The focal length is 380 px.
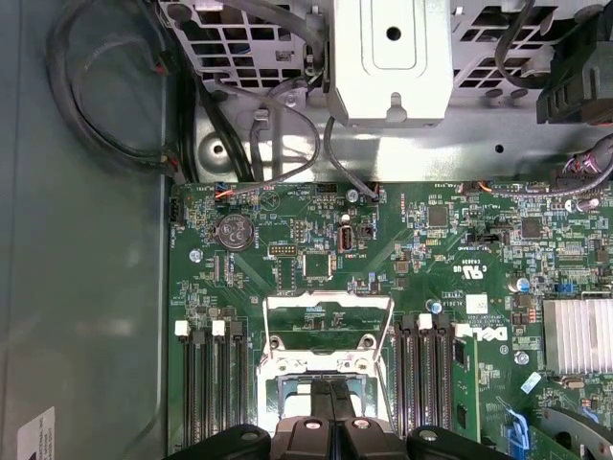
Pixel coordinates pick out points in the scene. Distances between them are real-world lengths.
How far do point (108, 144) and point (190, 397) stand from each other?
14.9cm

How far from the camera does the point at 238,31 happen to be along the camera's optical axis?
0.181 m

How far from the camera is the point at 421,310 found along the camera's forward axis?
0.227m

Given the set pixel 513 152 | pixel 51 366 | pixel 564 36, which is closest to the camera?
pixel 51 366

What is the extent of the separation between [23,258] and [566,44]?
0.804 ft

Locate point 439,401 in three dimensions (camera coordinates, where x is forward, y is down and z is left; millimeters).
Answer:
(220, 97, -77)

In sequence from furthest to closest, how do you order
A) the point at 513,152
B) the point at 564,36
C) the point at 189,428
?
the point at 513,152
the point at 189,428
the point at 564,36

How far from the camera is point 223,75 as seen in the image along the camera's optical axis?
0.223 metres

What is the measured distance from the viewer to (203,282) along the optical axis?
22.7 cm

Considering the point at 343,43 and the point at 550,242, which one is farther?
the point at 550,242

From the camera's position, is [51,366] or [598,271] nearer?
[51,366]

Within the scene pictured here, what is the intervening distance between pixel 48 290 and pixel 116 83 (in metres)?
0.097

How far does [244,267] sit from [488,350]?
0.155m

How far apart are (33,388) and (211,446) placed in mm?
63

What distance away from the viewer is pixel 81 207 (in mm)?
142

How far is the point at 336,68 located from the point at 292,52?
58 mm

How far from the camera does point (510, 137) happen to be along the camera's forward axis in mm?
249

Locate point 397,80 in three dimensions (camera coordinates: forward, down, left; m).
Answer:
(0.152, -0.062, -0.036)

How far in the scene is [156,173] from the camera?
0.215m

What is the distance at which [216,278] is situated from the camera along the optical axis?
0.744 ft

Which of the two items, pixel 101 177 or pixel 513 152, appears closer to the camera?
pixel 101 177

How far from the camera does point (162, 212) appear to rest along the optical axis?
22.2 cm

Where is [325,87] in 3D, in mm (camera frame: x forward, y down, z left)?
(177, -69, -9)
